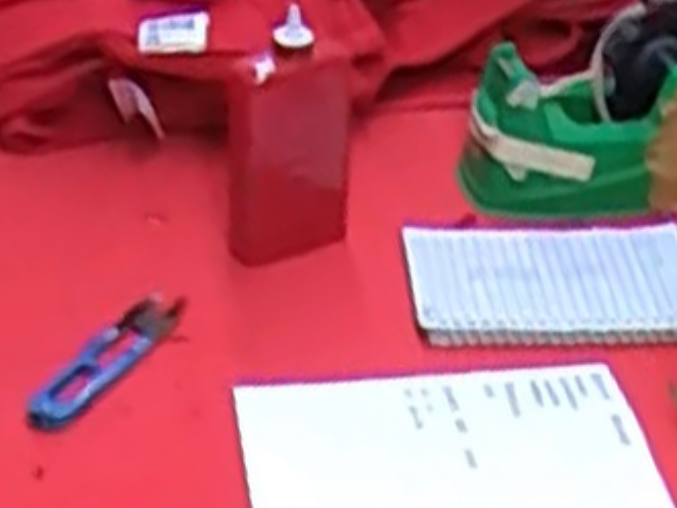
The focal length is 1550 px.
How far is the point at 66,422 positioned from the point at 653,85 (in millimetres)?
356

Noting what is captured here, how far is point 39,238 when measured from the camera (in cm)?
73.3

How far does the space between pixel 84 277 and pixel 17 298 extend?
0.04 metres

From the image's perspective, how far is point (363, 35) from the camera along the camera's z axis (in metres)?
0.82

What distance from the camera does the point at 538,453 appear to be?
632 millimetres

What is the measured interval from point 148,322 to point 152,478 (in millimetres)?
108

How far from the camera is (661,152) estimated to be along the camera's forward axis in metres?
0.76

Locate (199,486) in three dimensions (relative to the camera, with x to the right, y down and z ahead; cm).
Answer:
(-5.4, 9.0, 59.6)

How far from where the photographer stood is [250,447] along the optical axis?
24.63 inches

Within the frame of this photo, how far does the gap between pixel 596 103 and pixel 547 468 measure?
22.3cm

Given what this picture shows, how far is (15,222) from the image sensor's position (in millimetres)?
749

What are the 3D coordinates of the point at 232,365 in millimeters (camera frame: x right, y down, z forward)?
(-45, 47, 657)

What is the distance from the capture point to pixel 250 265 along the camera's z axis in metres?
0.72

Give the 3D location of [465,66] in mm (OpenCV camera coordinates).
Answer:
(71, -104, 873)

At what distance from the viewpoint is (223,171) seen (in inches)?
29.40

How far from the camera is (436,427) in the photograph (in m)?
0.64
